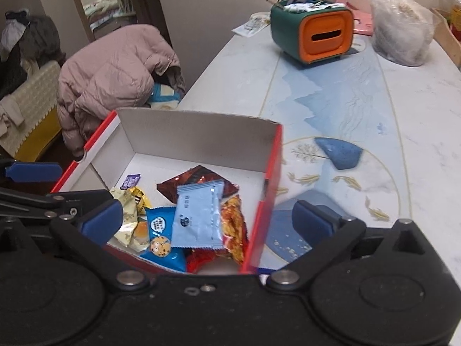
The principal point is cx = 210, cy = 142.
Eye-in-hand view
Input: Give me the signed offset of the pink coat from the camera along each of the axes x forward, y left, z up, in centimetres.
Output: (93.0, 38.7, 24.4)
